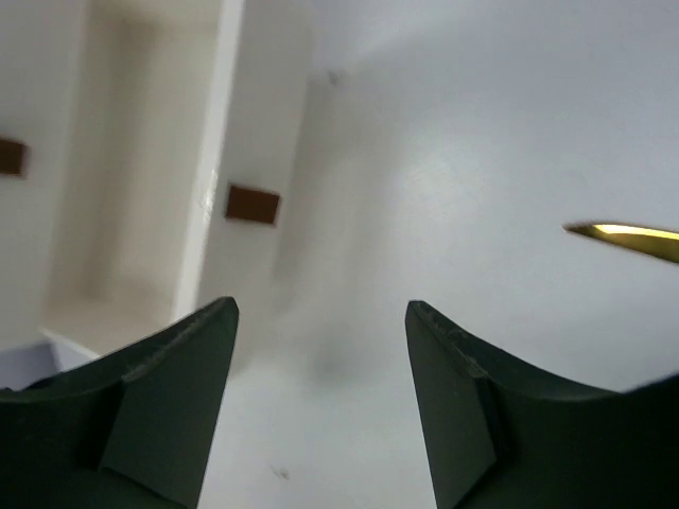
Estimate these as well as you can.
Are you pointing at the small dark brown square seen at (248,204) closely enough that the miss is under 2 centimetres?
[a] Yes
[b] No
b
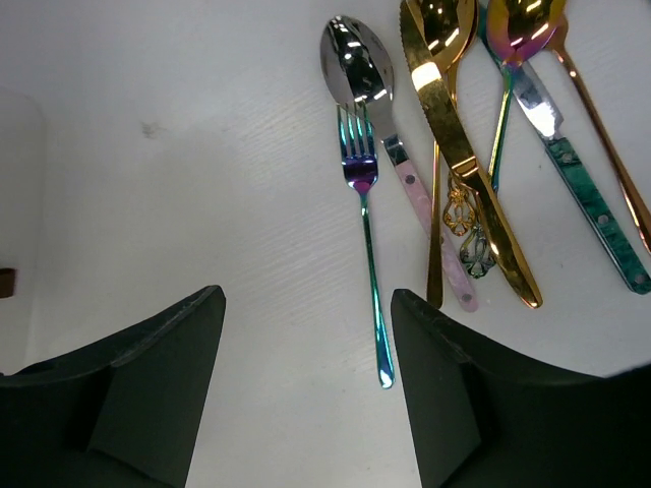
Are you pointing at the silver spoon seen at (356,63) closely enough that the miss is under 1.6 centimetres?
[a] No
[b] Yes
a
